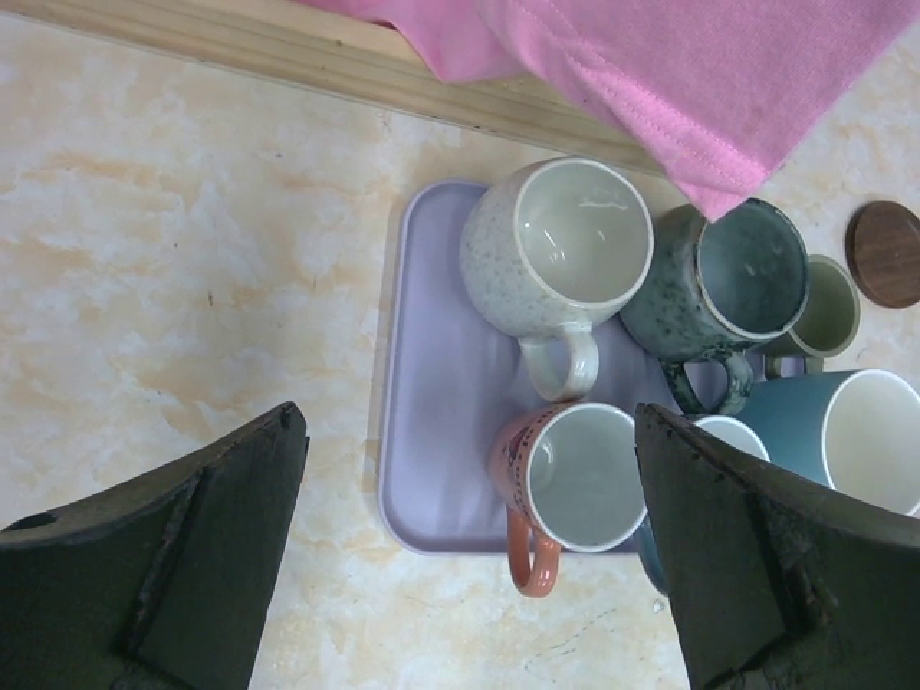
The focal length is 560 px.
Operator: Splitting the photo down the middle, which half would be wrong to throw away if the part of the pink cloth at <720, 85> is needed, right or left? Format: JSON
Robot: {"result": "right"}
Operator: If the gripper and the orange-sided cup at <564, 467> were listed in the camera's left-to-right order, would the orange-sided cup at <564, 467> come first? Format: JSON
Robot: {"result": "no"}
